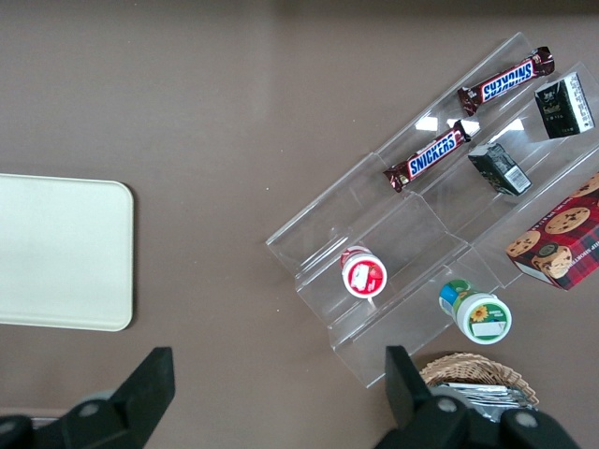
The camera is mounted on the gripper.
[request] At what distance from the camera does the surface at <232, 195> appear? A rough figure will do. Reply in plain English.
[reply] It's roughly 0.60 meters from the lens.
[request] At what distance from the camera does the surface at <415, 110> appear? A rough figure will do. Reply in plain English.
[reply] It's roughly 0.58 meters from the lens.
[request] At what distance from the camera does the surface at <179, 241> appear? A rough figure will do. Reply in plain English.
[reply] It's roughly 0.61 meters from the lens.
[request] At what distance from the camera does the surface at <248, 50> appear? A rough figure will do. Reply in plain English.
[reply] It's roughly 0.57 meters from the lens.
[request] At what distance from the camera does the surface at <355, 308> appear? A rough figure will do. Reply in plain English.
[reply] It's roughly 0.57 meters from the lens.
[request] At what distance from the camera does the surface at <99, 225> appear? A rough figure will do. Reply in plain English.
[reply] It's roughly 0.61 meters from the lens.
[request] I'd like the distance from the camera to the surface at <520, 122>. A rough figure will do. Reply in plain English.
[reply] Close to 0.56 meters.
